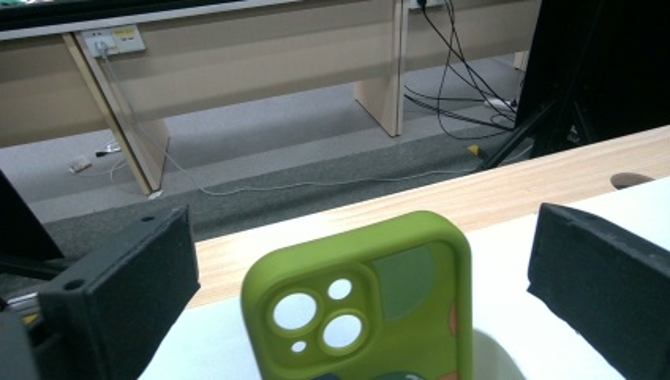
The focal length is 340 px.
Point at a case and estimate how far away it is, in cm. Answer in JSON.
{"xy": [372, 309], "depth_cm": 10.9}
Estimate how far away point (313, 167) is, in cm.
163.1
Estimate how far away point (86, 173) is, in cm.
175.3
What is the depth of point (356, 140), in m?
1.813
